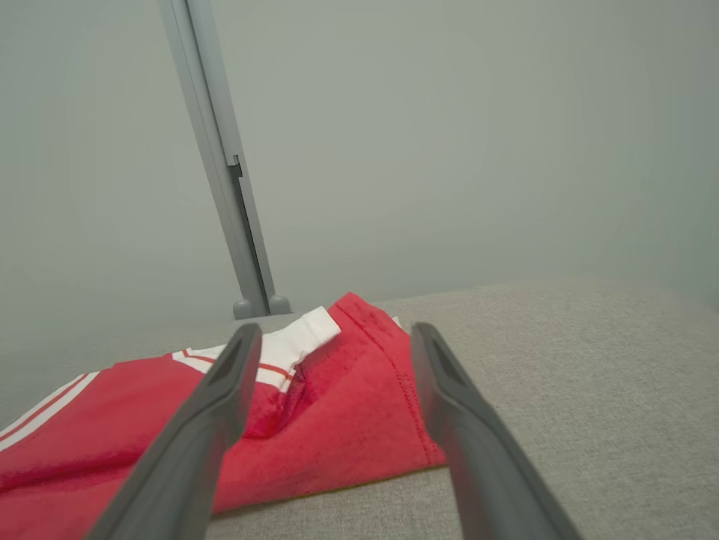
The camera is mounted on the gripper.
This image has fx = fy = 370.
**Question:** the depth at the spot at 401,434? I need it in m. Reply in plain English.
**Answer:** About 0.18m.

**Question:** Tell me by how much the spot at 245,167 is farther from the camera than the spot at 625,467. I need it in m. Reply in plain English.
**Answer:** The spot at 245,167 is 0.42m farther back.

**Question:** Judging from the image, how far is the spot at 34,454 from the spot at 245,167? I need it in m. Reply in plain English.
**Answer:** Approximately 0.50m.

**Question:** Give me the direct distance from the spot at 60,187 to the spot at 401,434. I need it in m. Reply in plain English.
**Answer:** Around 0.70m, point to point.

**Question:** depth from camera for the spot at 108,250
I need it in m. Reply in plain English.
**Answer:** Depth: 0.63m.

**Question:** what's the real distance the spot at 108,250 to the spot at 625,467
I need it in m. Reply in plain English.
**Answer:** Close to 0.75m.

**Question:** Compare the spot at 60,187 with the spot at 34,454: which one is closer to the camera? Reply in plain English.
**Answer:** The spot at 34,454 is nearer the lens.

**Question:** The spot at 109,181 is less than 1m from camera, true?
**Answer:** Yep

